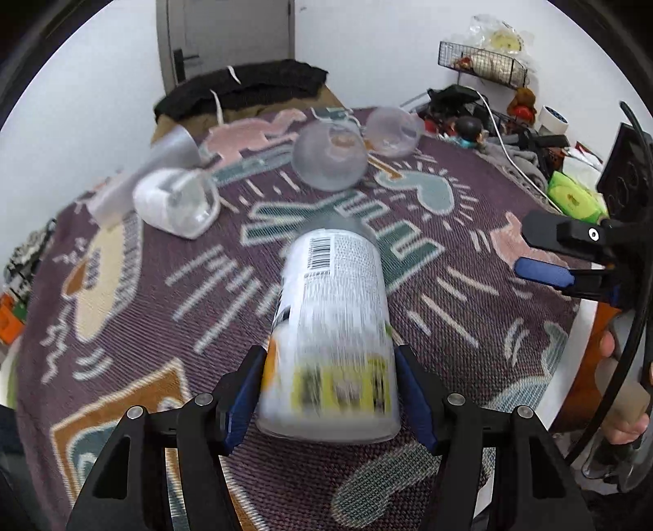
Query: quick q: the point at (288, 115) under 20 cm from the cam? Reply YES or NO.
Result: NO
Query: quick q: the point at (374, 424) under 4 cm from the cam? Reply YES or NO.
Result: NO
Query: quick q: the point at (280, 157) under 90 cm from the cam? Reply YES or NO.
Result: YES
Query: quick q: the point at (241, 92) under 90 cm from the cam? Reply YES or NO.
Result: YES
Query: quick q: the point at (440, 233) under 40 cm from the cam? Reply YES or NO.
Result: YES
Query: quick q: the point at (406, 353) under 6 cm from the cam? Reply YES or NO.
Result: NO
